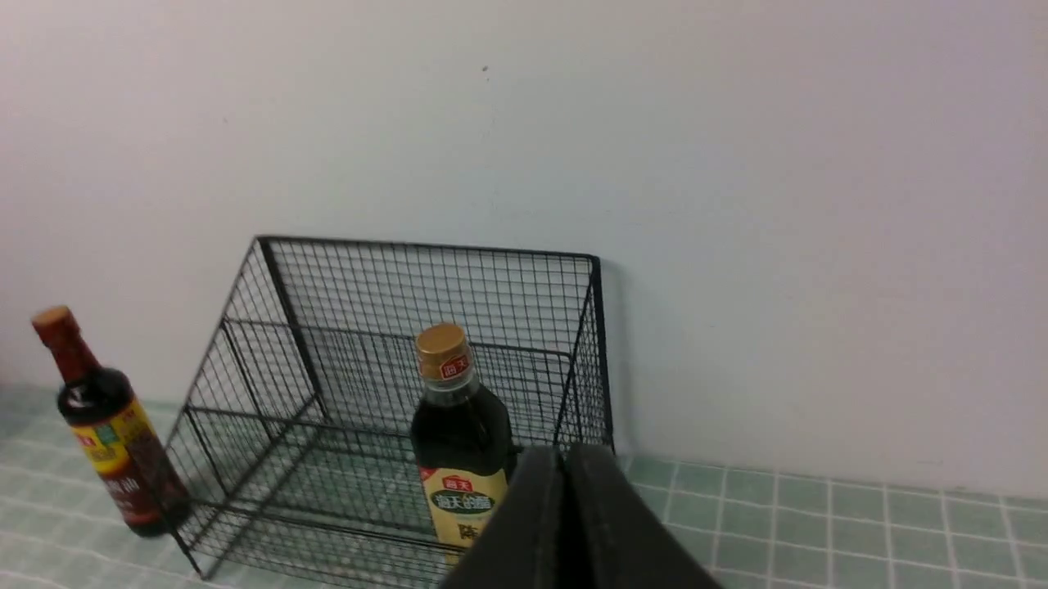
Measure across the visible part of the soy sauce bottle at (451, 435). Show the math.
Real size ≈ 7.1 cm
Edges: (412, 445), (509, 421)
Size in the image = √((509 − 412)² + (445 − 421)²) = 100 px
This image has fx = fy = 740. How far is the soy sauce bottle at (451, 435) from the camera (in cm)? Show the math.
Distance = focal length × real size ÷ size in the image = 740 × 7.1 ÷ 100 = 52.5 cm
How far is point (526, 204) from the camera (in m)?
0.65
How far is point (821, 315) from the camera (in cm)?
62.3
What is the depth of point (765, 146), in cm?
55.8
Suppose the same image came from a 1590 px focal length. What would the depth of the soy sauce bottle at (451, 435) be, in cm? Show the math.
Distance = focal length × real size ÷ size in the image = 1590 × 7.1 ÷ 100 = 112.9 cm
